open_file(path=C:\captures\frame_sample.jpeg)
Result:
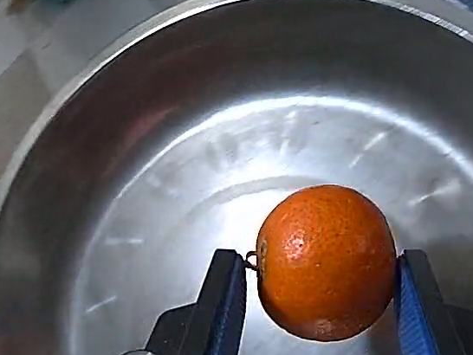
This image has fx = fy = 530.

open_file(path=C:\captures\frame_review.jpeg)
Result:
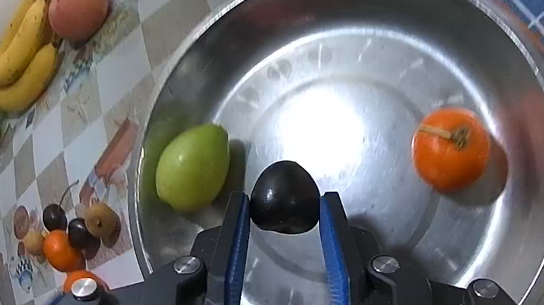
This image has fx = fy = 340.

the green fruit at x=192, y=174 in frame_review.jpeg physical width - 1.6 in
